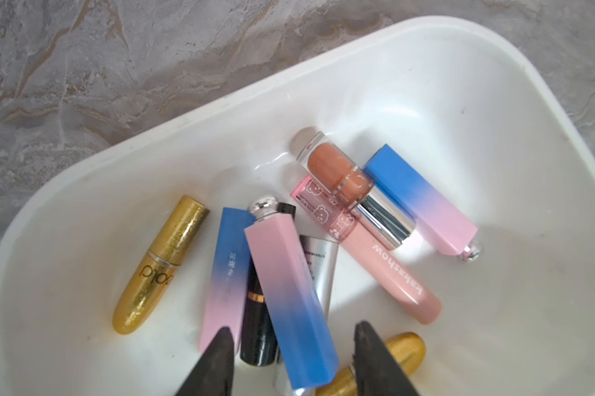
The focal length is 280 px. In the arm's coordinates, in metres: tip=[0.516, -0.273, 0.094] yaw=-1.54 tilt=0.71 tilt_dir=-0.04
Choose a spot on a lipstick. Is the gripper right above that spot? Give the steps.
Lipstick: pixel (334, 219)
Going straight down, the gripper lands at: (289, 310)
Gap right in the picture ≈ 0.026 m
Gap up in the picture ≈ 0.041 m
Picture right, in the arm's axes = (cos(yaw), sin(yaw)) = (cos(-1.54), sin(-1.54)) = (0.031, -1.000)
Picture up, in the arm's axes = (-sin(yaw), cos(yaw)) = (1.000, 0.031)
Move = gap right × picture right + gap up × picture up = 0.026 × (0.031, -1.000) + 0.041 × (1.000, 0.031) = (0.042, -0.025) m
Goal = tip + move = (0.516, -0.273) + (0.042, -0.025) = (0.558, -0.298) m
Distance to move = √(0.042² + (-0.025)²) = 0.049 m
Lined up (within 0.02 m)? 0.049 ≥ 0.02, so no
